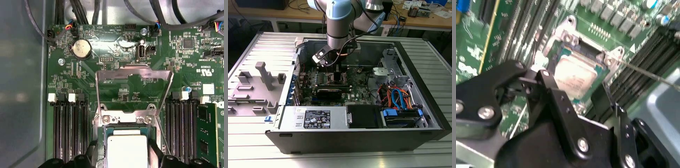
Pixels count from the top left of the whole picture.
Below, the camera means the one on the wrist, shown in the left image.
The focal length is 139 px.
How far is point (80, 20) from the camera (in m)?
0.171
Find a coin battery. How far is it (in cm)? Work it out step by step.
Location: (81, 48)
Opposite edges: (74, 41), (89, 56)
Size in pixels = sqrt((89 - 74)^2 + (56 - 41)^2) = 21 px
Actual size: about 2.3 cm
Distance from the camera = focal length * actual size / size in pixels = 139 * 2.3 / 21 = 15.2 cm
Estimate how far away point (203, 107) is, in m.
0.139
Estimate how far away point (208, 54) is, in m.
0.158
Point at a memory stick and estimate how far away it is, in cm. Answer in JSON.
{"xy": [206, 129], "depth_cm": 13.5}
